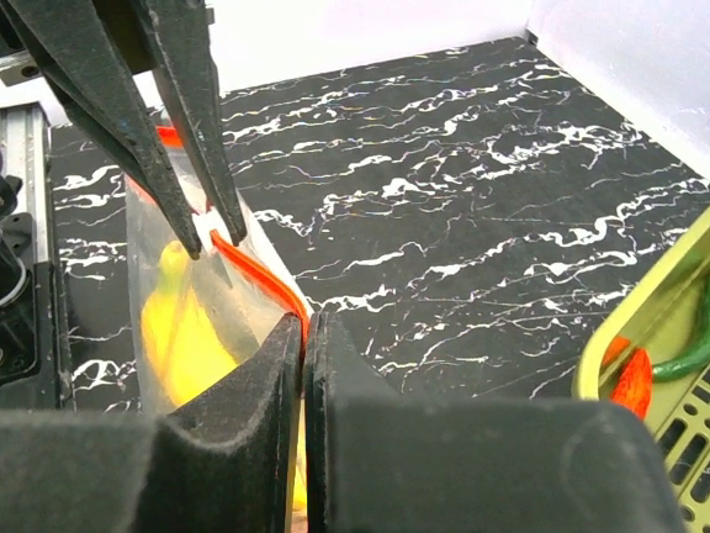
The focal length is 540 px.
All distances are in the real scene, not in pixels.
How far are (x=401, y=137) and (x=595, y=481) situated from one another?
65.0 cm

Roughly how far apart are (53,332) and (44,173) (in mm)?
234

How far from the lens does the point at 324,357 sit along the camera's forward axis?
4.14 inches

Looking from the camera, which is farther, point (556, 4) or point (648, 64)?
point (556, 4)

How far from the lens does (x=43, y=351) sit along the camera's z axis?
434 mm

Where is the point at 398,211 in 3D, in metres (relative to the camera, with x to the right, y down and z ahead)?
(0.046, -0.058, 0.571)

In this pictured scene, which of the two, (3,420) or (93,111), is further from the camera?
(93,111)

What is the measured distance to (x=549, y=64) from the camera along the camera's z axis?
2.597ft

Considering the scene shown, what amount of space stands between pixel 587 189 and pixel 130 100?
1.856 feet

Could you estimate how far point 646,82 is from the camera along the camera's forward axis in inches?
27.62

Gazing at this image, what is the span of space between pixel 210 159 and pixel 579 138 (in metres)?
0.61

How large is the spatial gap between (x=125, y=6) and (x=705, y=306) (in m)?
0.48

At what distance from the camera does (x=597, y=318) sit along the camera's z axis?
1.611ft

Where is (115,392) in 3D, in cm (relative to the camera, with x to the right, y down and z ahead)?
(-19.1, 10.1, 41.9)

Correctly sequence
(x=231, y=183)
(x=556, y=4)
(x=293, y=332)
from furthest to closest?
(x=556, y=4) → (x=231, y=183) → (x=293, y=332)

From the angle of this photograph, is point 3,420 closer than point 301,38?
Yes

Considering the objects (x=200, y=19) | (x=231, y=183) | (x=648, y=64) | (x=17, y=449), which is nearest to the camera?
(x=17, y=449)

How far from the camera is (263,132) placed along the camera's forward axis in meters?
0.65

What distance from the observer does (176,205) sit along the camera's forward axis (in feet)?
0.56

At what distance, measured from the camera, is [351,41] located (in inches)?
30.08

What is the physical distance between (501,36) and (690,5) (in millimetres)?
290

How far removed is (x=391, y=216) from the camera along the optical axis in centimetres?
56.5

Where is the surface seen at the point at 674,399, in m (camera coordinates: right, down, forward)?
(0.247, 0.102, 0.420)
